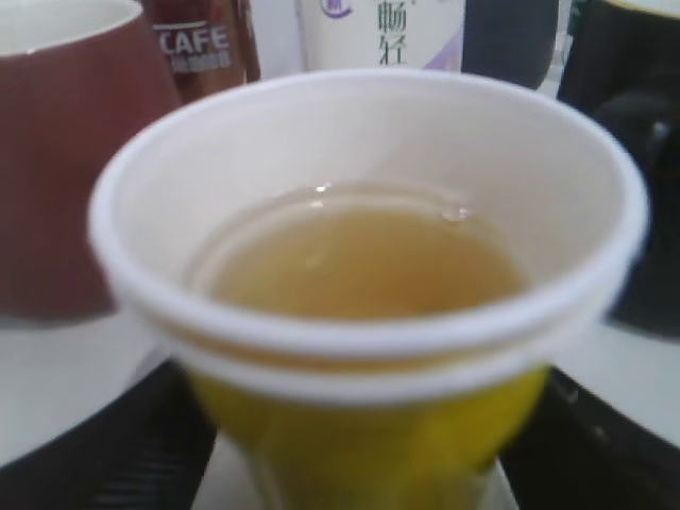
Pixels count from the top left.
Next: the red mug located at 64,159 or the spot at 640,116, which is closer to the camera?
spot at 640,116

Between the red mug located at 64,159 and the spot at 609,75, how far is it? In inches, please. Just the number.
5.6

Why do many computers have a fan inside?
The fan moves air past the hot parts to keep them from overheating.

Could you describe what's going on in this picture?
A white-rimmed cup with a yellow lower part sits up close, holding an amber-coloured liquid, with dark gripper parts on either side of it. Behind it on a pale surface are a dark red mug, a black item on the right, and some packaging, including a brown one marked CAFE and a white one with Chinese characters. The picture is rather blurry.

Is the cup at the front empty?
No, it has liquid in it.

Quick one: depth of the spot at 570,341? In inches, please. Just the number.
5.9

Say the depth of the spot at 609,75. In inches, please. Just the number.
5.4

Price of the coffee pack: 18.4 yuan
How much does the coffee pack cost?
18.4 yuan

